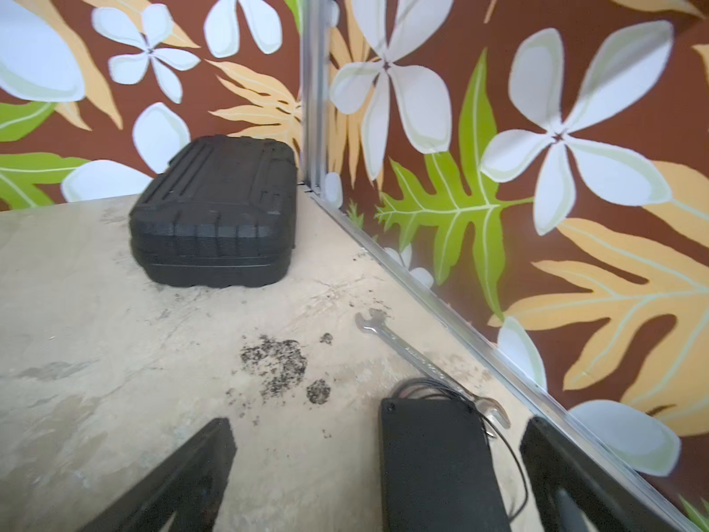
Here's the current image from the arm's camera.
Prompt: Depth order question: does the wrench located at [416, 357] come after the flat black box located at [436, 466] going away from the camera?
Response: yes

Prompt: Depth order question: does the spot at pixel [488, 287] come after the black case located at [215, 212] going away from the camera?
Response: yes

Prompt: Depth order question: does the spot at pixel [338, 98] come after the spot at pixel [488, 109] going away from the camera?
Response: yes

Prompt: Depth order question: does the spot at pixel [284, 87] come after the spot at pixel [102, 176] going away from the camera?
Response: yes

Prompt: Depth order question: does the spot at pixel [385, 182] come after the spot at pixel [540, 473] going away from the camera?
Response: yes

